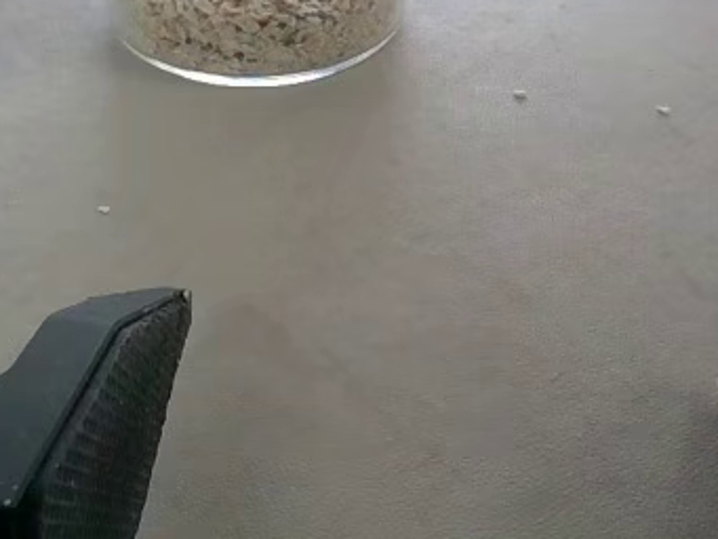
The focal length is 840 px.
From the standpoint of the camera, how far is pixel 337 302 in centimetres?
12.6

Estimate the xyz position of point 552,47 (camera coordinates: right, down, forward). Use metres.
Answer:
(0.040, -0.046, 0.173)

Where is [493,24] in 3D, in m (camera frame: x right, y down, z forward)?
(0.029, -0.053, 0.179)

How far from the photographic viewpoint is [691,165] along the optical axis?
147mm

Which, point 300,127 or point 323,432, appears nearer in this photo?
point 323,432

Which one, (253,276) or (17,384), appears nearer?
(17,384)

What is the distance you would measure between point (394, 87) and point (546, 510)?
0.304ft

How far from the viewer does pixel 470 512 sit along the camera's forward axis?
0.336 ft

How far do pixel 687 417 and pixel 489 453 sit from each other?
2.8 centimetres

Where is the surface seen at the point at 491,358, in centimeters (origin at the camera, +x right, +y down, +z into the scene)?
(1.9, 1.3, 11.8)

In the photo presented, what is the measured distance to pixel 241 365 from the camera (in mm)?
118

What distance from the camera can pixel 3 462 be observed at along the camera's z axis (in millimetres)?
62

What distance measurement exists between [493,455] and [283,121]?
8.0cm

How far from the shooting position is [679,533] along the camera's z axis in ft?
0.328

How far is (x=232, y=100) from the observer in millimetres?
164

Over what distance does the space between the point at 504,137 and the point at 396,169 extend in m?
0.022

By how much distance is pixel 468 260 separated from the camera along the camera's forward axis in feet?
0.431

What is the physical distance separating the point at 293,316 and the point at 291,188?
1.19 inches

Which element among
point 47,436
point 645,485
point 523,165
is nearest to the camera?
point 47,436

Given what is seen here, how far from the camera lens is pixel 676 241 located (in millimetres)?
134

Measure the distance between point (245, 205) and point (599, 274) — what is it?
59 millimetres

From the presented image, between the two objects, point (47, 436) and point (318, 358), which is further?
point (318, 358)

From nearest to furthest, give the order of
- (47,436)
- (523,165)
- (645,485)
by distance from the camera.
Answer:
(47,436) < (645,485) < (523,165)
